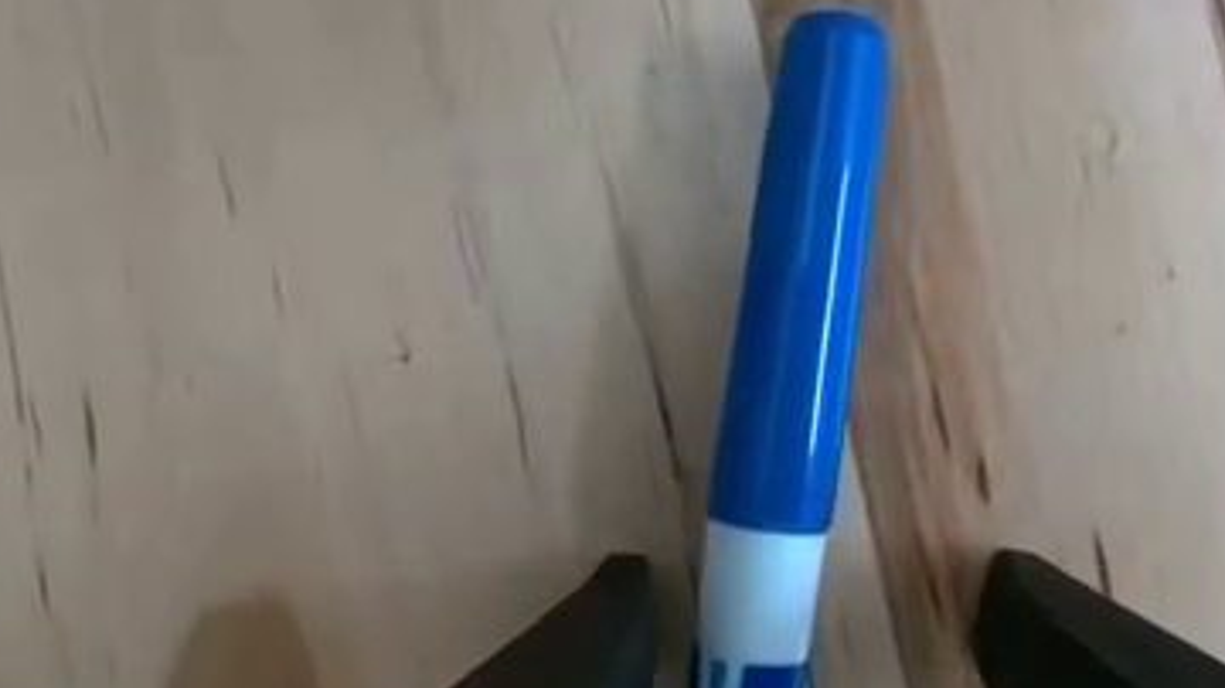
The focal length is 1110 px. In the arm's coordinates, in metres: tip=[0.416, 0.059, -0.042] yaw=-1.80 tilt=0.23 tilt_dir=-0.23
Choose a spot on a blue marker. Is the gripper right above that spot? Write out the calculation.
Blue marker: at (780, 315)
Spot straight below the gripper: (837, 596)
Error right in the picture ≈ -0.007 m
Error up in the picture ≈ 0.028 m
Picture right, in the arm's axes = (cos(yaw), sin(yaw)) = (cos(-1.80), sin(-1.80)) = (-0.227, -0.974)
Picture up, in the arm's axes = (-sin(yaw), cos(yaw)) = (0.974, -0.227)
Move = error right × picture right + error up × picture up = -0.007 × (-0.227, -0.974) + 0.028 × (0.974, -0.227) = (0.029, 0.000) m
New position = tip + move = (0.416, 0.059) + (0.029, 0.000) = (0.445, 0.059) m
Distance to move = √(0.029² + 0.000²) = 0.029 m
Lined up (within 0.02 m)? 0.029 ≥ 0.02, so no
